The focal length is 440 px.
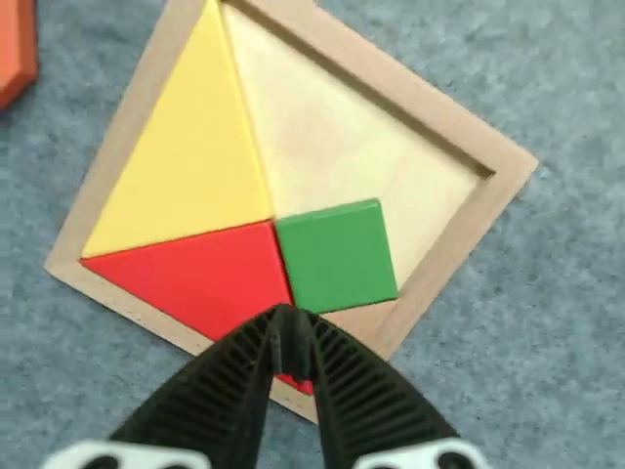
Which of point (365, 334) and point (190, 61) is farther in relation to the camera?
point (365, 334)

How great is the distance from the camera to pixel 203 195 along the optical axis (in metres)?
0.14

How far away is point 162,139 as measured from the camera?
0.458 ft

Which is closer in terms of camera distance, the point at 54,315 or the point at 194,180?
the point at 194,180

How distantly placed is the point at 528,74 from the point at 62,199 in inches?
6.38

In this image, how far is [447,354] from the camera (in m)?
0.17

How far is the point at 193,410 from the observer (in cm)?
8.5

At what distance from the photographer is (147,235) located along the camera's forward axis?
0.15 meters

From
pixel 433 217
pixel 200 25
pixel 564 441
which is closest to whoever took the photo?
pixel 200 25

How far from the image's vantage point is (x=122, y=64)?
14.3 centimetres

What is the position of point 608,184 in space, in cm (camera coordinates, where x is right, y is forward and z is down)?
(9.5, 14.8, -1.7)

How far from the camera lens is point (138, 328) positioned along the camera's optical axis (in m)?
0.17

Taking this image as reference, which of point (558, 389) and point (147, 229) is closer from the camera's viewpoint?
point (147, 229)

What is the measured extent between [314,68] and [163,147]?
54 mm

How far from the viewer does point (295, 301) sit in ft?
0.50

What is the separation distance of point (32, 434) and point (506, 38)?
0.760ft

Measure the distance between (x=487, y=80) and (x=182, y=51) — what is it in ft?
0.31

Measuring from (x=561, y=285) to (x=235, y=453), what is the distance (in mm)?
129

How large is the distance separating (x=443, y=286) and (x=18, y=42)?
15.5 centimetres

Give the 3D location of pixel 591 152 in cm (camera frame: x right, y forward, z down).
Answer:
(8.8, 14.6, -2.7)

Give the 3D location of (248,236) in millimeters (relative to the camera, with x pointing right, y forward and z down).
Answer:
(-25, 147, 1)

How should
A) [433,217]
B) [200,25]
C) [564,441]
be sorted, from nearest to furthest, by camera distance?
[200,25]
[433,217]
[564,441]

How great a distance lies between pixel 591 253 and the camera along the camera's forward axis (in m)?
0.15
